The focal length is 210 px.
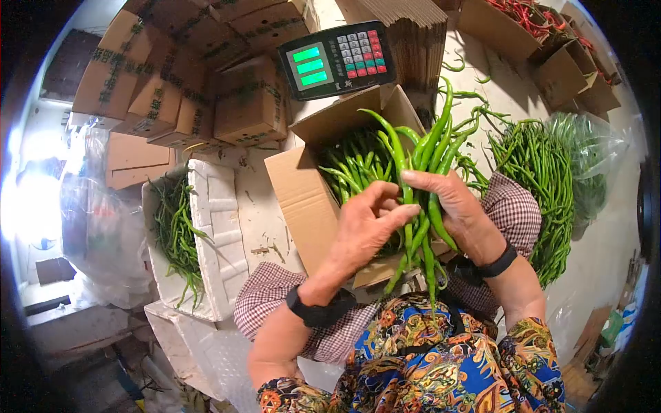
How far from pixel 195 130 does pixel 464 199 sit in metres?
0.742

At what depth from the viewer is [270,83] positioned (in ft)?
2.031

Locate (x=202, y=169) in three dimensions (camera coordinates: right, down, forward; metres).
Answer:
(-0.445, -0.142, 0.625)

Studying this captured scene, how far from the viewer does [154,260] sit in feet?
2.410

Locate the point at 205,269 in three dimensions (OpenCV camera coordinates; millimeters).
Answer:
(-414, 195, 589)

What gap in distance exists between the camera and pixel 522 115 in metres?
0.536

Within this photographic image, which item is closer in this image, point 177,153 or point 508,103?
point 508,103

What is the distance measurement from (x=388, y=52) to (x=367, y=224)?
1.245ft

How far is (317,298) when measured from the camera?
24.4 centimetres

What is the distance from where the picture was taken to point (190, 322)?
2.516ft

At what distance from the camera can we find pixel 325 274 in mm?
242

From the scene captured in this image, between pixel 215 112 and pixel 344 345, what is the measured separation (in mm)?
798

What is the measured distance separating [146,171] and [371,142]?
0.928 m

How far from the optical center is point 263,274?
44.1 cm

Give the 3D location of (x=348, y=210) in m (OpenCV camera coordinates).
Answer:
(0.020, 0.001, 0.252)

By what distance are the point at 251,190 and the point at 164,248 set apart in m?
0.474

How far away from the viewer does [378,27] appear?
1.015ft

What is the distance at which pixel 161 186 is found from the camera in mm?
622

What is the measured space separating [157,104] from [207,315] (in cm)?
71.7
